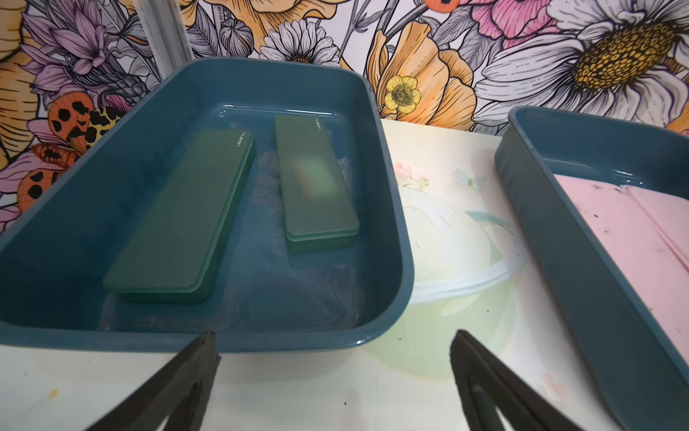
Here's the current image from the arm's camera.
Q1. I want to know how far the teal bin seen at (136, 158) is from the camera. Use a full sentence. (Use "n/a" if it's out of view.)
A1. Measured from the camera, the teal bin seen at (136, 158) is 9.5 inches away.

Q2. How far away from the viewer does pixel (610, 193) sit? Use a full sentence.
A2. From the viewpoint of this photo, pixel (610, 193) is 11.0 inches away.

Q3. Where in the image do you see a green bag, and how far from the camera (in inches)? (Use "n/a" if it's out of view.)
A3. n/a

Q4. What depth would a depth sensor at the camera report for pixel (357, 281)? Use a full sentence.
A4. The photo places pixel (357, 281) at a depth of 8.2 inches.

